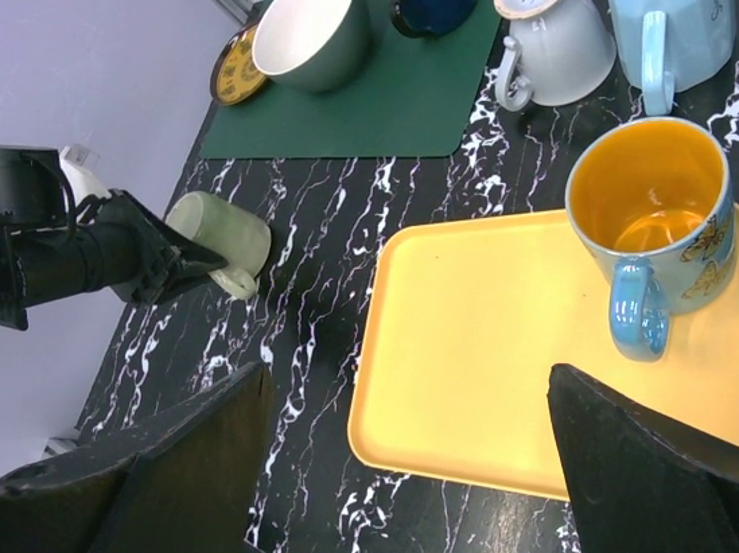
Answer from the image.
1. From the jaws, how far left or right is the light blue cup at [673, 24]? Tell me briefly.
7.2 inches right, roughly.
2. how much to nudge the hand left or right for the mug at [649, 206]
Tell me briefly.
My estimate is 6.6 inches right.
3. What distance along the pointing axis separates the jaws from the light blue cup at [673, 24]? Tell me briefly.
About 11.8 inches.
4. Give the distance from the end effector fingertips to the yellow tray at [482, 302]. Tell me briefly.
Around 11.9 inches, I'd say.
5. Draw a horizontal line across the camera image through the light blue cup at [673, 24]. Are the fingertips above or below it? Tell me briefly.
The fingertips appear below the light blue cup at [673, 24] in the camera image.
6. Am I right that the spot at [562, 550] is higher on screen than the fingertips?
No.
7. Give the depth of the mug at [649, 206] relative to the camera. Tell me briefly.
About 14.6 inches.
